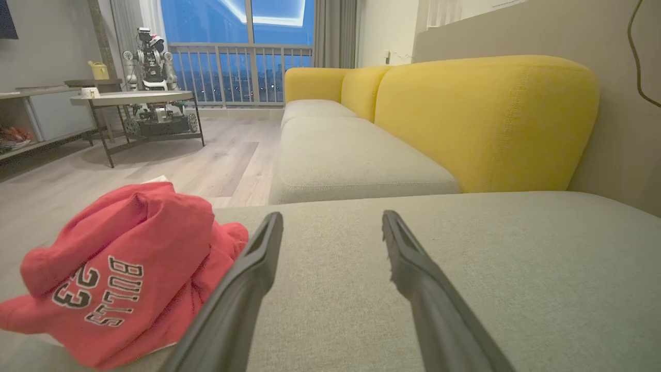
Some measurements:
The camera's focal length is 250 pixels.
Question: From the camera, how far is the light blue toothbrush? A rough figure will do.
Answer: not in frame

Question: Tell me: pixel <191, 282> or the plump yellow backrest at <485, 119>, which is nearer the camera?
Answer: pixel <191, 282>

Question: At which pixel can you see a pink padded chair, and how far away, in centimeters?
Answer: not in view

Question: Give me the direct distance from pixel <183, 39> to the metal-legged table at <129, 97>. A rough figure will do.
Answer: around 195 cm

